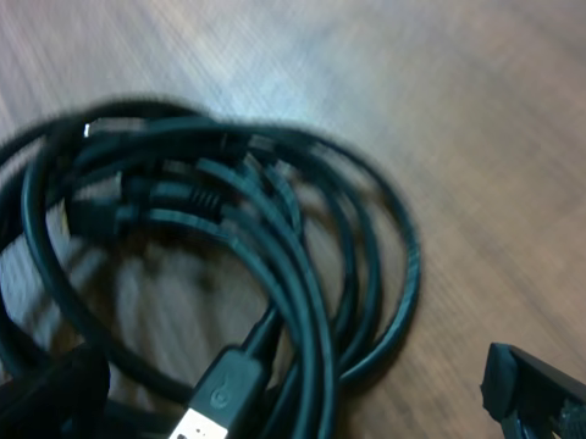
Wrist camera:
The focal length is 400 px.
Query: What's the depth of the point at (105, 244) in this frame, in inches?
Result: Its depth is about 6.0 inches.
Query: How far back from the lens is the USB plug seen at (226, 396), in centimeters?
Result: I'd estimate 9.6 centimeters.
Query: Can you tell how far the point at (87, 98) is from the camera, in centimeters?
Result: It's about 18.7 centimeters away.
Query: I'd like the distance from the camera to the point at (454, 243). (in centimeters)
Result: It's 14.4 centimeters away.
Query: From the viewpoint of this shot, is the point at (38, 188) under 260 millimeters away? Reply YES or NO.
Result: YES
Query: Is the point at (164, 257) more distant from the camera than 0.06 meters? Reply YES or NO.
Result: YES
